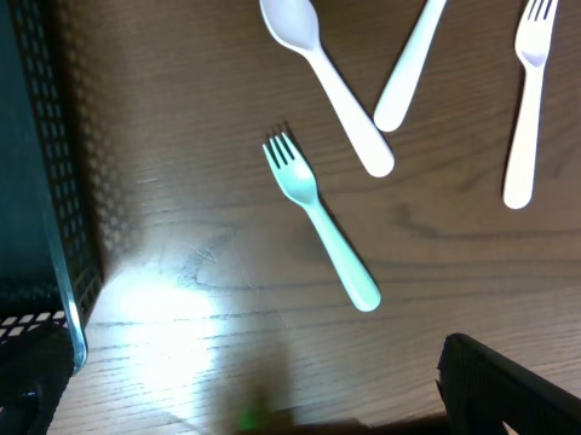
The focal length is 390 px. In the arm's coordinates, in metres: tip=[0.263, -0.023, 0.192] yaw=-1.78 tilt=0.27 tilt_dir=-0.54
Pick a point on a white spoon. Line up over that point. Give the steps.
White spoon: pixel (361, 131)
Spot straight below the gripper: (229, 214)
Error right in the image ≈ 0.095 m
Error up in the image ≈ 0.062 m
Image right, in the arm's axes = (cos(yaw), sin(yaw)) = (cos(-1.78), sin(-1.78)) = (-0.208, -0.978)
Image up, in the arm's axes = (-sin(yaw), cos(yaw)) = (0.978, -0.208)
Move = error right × image right + error up × image up = 0.095 × (-0.208, -0.978) + 0.062 × (0.978, -0.208) = (0.041, -0.106) m
Target = tip + move = (0.263, -0.023) + (0.041, -0.106) = (0.304, -0.129) m
Distance to move = √(0.041² + (-0.106)²) = 0.114 m
Lined up before moving (within 0.02 m)? 0.114 ≥ 0.02, so no
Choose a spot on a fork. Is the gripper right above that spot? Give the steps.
Fork: pixel (292, 169)
Spot straight below the gripper: (229, 214)
Error right in the image ≈ 0.046 m
Error up in the image ≈ 0.034 m
Image right, in the arm's axes = (cos(yaw), sin(yaw)) = (cos(-1.78), sin(-1.78)) = (-0.208, -0.978)
Image up, in the arm's axes = (-sin(yaw), cos(yaw)) = (0.978, -0.208)
Move = error right × image right + error up × image up = 0.046 × (-0.208, -0.978) + 0.034 × (0.978, -0.208) = (0.024, -0.052) m
Target = tip + move = (0.263, -0.023) + (0.024, -0.052) = (0.287, -0.075) m
Distance to move = √(0.024² + (-0.052)²) = 0.057 m
Lined up (within 0.02 m)? 0.057 ≥ 0.02, so no
